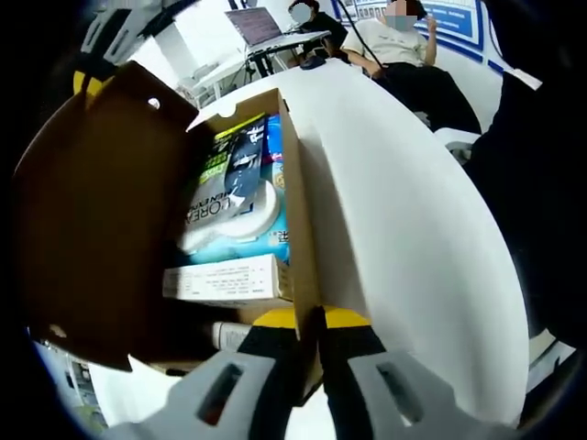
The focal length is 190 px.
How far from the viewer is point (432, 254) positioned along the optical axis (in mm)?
149

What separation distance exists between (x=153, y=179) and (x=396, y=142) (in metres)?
0.310

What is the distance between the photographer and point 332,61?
1.608 ft

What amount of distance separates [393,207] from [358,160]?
7.8cm

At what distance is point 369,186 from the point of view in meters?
0.203

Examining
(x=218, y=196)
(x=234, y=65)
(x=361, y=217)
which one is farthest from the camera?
(x=234, y=65)

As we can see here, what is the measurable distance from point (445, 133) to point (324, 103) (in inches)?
12.59

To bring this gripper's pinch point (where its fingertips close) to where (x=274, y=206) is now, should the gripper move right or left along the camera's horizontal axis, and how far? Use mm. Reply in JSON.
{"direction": "left", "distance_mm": 23}

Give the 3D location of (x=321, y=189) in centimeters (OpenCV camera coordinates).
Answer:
(1.5, -3.7, 21.8)

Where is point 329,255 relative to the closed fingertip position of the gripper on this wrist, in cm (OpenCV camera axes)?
(2.2, -1.9, 5.3)

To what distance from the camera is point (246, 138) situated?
0.206 m

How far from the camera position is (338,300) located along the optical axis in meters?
0.155

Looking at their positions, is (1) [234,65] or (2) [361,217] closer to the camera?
(2) [361,217]

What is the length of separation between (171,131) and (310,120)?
0.738ft

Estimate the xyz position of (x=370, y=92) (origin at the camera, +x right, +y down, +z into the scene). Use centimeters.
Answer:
(12.4, -26.0, 30.9)

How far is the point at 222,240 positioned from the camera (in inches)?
5.69

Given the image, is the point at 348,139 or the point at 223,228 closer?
the point at 223,228

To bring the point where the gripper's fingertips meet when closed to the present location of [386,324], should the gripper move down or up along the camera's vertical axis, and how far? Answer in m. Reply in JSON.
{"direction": "down", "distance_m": 0.034}

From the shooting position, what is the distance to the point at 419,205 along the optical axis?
0.574 ft

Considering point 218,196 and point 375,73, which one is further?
point 375,73

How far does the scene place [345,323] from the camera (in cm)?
8.4

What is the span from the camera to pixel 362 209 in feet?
0.627

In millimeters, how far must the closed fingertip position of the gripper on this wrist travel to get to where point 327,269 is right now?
52

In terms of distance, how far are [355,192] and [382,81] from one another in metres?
0.936

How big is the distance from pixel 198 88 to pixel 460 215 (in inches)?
92.42

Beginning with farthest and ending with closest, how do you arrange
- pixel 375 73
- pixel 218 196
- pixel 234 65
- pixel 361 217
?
1. pixel 234 65
2. pixel 375 73
3. pixel 361 217
4. pixel 218 196

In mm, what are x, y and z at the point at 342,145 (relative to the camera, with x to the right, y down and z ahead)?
(47, -104, 246)
